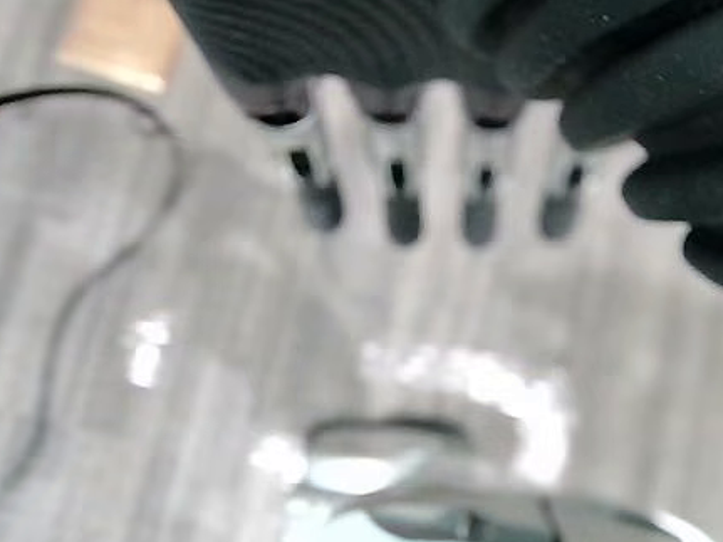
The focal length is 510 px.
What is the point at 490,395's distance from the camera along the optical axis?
595 mm

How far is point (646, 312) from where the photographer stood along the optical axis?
2.014ft

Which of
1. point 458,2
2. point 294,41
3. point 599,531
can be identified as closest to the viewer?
point 458,2

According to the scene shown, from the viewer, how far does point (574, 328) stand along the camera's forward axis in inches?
24.00

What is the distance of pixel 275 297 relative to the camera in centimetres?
61.5

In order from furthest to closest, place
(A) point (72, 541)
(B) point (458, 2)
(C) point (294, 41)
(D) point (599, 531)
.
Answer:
(A) point (72, 541)
(D) point (599, 531)
(C) point (294, 41)
(B) point (458, 2)

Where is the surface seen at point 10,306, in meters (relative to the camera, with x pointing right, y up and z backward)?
(-0.381, -0.043, -0.613)

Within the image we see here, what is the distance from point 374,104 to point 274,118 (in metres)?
0.022

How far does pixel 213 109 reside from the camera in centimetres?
65.6

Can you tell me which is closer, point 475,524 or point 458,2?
point 458,2

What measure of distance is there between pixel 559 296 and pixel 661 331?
0.142 meters

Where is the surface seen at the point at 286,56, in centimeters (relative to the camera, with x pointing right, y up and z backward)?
(-1.2, 3.6, -9.5)

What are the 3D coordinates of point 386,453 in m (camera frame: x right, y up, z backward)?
(0.030, -0.215, -0.582)

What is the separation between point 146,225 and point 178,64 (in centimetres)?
19.4

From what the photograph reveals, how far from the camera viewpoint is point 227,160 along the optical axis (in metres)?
0.645

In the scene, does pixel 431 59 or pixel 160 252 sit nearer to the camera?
pixel 431 59

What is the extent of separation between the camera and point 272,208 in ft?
2.080

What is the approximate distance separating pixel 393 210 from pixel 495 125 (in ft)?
0.216

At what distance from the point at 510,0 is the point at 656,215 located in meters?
0.036

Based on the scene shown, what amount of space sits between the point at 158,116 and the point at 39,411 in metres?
0.357

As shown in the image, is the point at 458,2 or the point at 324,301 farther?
the point at 324,301

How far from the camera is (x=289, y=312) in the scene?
2.006ft

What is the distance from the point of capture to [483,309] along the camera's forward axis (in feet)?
2.010
